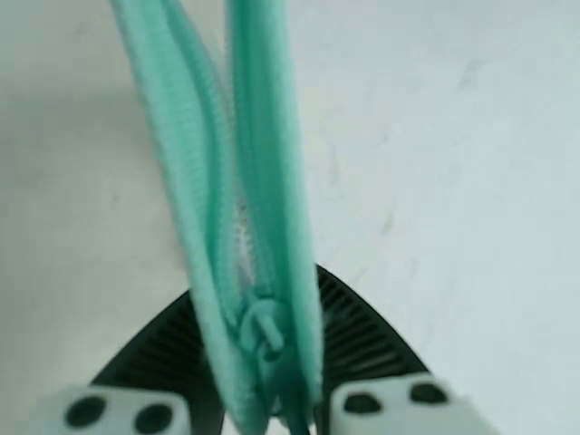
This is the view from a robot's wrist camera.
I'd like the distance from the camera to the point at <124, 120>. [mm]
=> 233 mm or so.
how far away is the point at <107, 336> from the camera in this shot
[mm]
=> 242 mm, roughly.
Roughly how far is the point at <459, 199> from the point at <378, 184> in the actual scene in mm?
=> My estimate is 54 mm.
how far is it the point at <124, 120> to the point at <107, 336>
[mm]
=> Roughly 127 mm in a straight line.
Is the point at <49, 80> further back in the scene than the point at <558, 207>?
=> no
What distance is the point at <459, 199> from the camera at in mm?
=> I'd say 262 mm.
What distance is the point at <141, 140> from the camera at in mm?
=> Its depth is about 235 mm.
